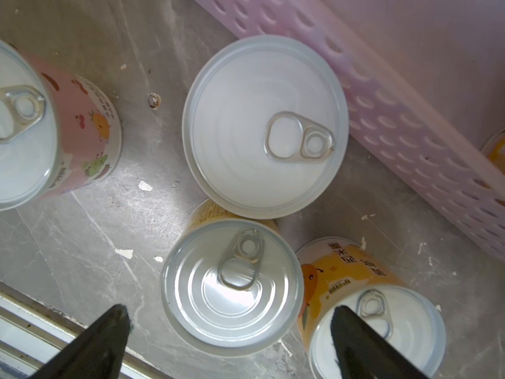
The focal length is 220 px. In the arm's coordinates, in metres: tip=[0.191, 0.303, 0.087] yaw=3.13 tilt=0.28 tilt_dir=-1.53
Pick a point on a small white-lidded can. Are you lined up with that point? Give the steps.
Small white-lidded can: at (231, 281)
Where the gripper would land: (228, 286)
Error right in the image ≈ 0.001 m
Error up in the image ≈ 0.002 m
Image right, in the arm's axes = (cos(yaw), sin(yaw)) = (cos(3.13), sin(3.13)) = (-1.000, 0.012)
Image up, in the arm's axes = (-sin(yaw), cos(yaw)) = (-0.012, -1.000)
Move = error right × image right + error up × image up = 0.001 × (-1.000, 0.012) + 0.002 × (-0.012, -1.000) = (-0.001, -0.002) m
Goal = tip + move = (0.191, 0.303) + (-0.001, -0.002) = (0.190, 0.301) m
Length of the move = √((-0.001)² + (-0.002)²) = 0.002 m
Lined up (within 0.02 m)? 0.002 < 0.02, so yes
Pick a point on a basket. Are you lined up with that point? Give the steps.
Basket: at (397, 126)
Where the gripper would land: (228, 286)
Error right in the image ≈ 0.072 m
Error up in the image ≈ 0.077 m
Image right, in the arm's axes = (cos(yaw), sin(yaw)) = (cos(3.13), sin(3.13)) = (-1.000, 0.012)
Image up, in the arm's axes = (-sin(yaw), cos(yaw)) = (-0.012, -1.000)
Move = error right × image right + error up × image up = 0.072 × (-1.000, 0.012) + 0.077 × (-0.012, -1.000) = (-0.073, -0.076) m
Goal = tip + move = (0.191, 0.303) + (-0.073, -0.076) = (0.118, 0.227) m
Length of the move = √((-0.073)² + (-0.076)²) = 0.105 m
Lined up (within 0.02 m)? 0.105 ≥ 0.02, so no
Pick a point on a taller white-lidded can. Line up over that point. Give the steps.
Taller white-lidded can: at (265, 113)
Where the gripper would land: (228, 286)
Error right in the image ≈ 0.017 m
Error up in the image ≈ 0.083 m
Image right, in the arm's axes = (cos(yaw), sin(yaw)) = (cos(3.13), sin(3.13)) = (-1.000, 0.012)
Image up, in the arm's axes = (-sin(yaw), cos(yaw)) = (-0.012, -1.000)
Move = error right × image right + error up × image up = 0.017 × (-1.000, 0.012) + 0.083 × (-0.012, -1.000) = (-0.018, -0.083) m
Goal = tip + move = (0.191, 0.303) + (-0.018, -0.083) = (0.173, 0.220) m
Length of the move = √((-0.018)² + (-0.083)²) = 0.085 m
Lined up before moving (within 0.02 m)? 0.085 ≥ 0.02, so no
